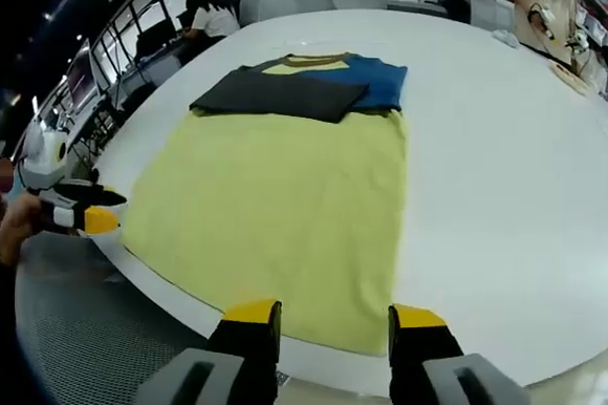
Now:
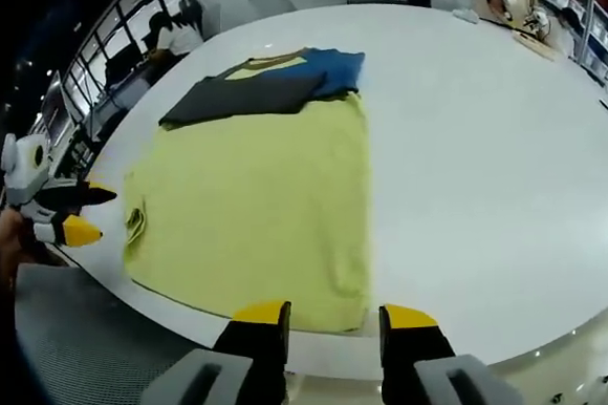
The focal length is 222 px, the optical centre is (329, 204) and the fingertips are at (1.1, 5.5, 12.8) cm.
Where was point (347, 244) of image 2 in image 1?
[375, 269]
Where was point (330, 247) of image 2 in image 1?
[359, 269]
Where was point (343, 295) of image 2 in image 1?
[367, 318]
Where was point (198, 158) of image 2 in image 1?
[228, 152]
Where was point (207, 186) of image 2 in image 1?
[235, 183]
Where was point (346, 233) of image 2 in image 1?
[374, 257]
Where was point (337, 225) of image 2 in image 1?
[367, 247]
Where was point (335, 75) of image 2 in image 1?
[378, 87]
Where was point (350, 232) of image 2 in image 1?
[380, 257]
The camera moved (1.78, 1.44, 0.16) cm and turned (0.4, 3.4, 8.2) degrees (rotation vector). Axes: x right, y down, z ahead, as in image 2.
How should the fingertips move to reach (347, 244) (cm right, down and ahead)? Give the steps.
Match in image 1: (375, 269)
Lens distortion: too large to triangulate
Estimated depth ≈ 15.0 cm
Right of the camera = (x − centre x) × depth / focal length = (347 − 329) × 15.0 / 222 = 1.2 cm
Down from the camera = (y − centre y) × depth / focal length = (244 − 204) × 15.0 / 222 = 2.7 cm
Offset = (right, down, depth) − fingertips = (1.2, 2.7, 15.0) − (1.1, 5.5, 12.8) = (0.1, -2.8, 2.2) cm
If I closed now, would that point be between the fingertips? no
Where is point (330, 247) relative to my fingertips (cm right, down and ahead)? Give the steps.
Match in image 1: (359, 269)
Lens distortion: small
Without the rotation = (359, 269) rotated by (-0.4, -3.4, -8.2) degrees = (355, 266)
Disparity in x = 355 − 330 = 25 px
Pixels from centre = 355 − 329 = 26 px
Depth = (focal length × move right − pixels from centre × move ahead) / disparity = (222 × 1.78 − 26 × 0.16) / 25 = (395.16 − 4.16) / 25 = 391 / 25 = 15.6 cm
Right of the camera = (x − centre x) × depth / focal length = (330 − 329) × 15.6 / 222 = 0.1 cm
Down from the camera = (y − centre y) × depth / focal length = (247 − 204) × 15.6 / 222 = 3.0 cm
Offset = (right, down, depth) − fingertips = (0.1, 3.0, 15.6) − (1.1, 5.5, 12.8) = (-1.0, -2.5, 2.8) cm
If I closed now, would that point be between the fingertips? no
